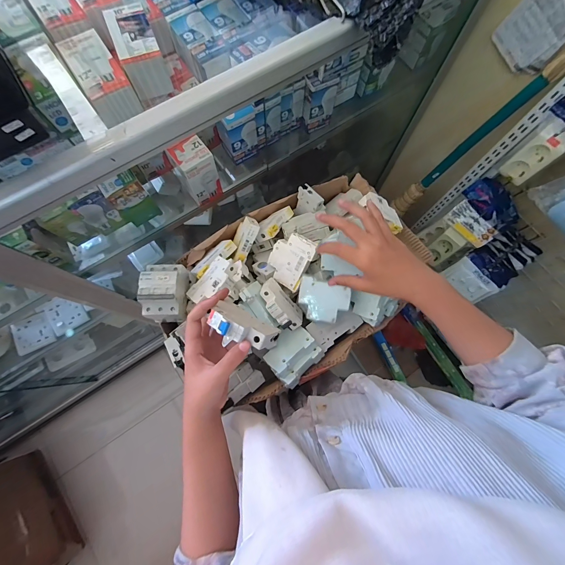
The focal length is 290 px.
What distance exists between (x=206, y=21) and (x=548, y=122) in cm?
64.4

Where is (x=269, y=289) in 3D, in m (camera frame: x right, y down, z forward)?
(-0.020, 0.010, 0.426)

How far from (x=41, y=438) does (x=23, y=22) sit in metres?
1.529

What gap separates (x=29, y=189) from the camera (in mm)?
345

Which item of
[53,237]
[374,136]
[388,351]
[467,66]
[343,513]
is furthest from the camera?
[388,351]

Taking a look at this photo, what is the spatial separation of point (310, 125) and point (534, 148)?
455 mm

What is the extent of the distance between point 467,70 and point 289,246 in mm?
672

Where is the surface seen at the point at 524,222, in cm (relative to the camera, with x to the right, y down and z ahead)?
(64.1, -15.8, 75.6)

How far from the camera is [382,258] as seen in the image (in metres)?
0.333

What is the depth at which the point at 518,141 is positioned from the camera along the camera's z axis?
2.042ft

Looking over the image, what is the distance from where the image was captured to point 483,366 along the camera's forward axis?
33.9 cm

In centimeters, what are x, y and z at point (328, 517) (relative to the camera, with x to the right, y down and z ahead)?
(3.1, 15.9, 19.4)

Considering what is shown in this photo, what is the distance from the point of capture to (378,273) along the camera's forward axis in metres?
0.341

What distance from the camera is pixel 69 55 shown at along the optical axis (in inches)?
16.41

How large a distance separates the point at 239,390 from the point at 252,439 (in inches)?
5.03

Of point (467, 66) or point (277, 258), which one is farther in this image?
point (467, 66)

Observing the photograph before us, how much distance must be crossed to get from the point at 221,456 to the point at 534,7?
0.922 metres

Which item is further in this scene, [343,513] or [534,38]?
[534,38]

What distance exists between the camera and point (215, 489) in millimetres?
321

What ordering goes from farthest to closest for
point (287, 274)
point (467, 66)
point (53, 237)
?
point (467, 66), point (53, 237), point (287, 274)

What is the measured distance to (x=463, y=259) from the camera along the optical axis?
27.93 inches

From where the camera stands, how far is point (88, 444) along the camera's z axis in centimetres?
149.1

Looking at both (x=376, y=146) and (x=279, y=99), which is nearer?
(x=279, y=99)
